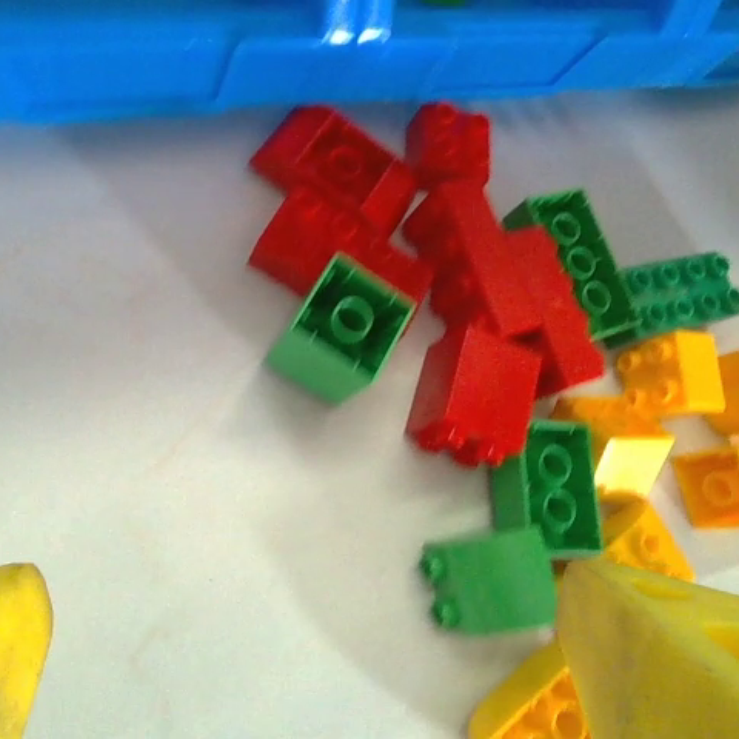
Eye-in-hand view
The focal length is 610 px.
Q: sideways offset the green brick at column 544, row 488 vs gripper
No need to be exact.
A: 9 cm to the right or so.
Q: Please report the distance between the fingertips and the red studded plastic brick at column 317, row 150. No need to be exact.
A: About 18 cm straight-line.
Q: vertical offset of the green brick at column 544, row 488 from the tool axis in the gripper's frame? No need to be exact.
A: In the gripper frame, the vertical correction needed to align with the green brick at column 544, row 488 is 6 cm down.
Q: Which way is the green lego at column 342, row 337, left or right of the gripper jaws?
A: Right, as far as I can tell.
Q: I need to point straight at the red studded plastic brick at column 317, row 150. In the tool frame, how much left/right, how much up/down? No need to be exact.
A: Move the gripper 1 cm to the right and 5 cm up.
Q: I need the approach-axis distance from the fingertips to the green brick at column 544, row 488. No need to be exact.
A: 11 cm along the approach axis.
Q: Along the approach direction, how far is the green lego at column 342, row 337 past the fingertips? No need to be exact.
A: 11 cm along the approach axis.
